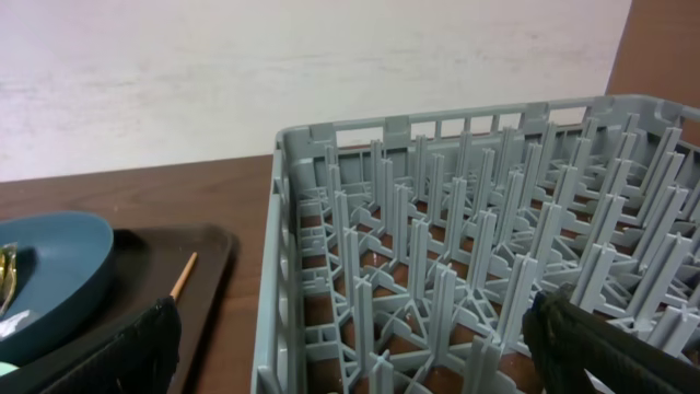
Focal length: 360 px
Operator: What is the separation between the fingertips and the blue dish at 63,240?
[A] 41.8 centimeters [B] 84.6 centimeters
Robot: A
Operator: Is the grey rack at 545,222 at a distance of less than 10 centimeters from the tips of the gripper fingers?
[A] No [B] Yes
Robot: A
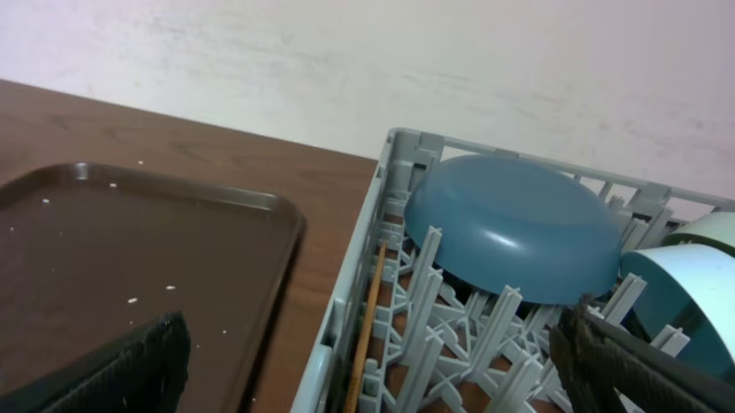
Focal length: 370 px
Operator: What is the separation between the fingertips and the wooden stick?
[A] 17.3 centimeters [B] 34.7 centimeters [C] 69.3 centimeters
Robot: A
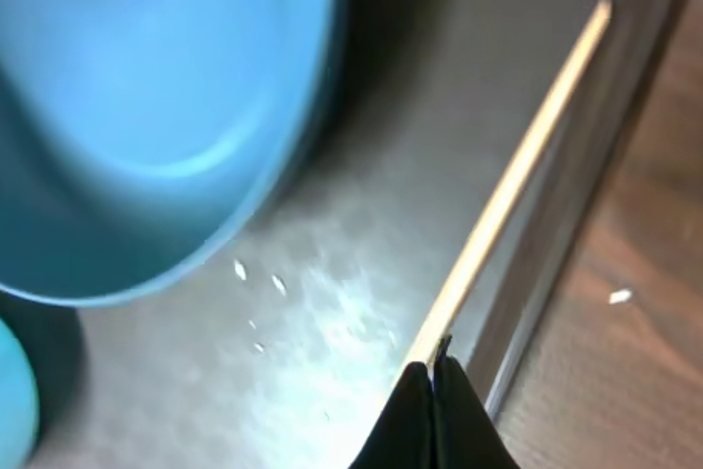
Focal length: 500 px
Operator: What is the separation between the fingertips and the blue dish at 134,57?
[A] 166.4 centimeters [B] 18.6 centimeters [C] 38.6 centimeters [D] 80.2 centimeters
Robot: B
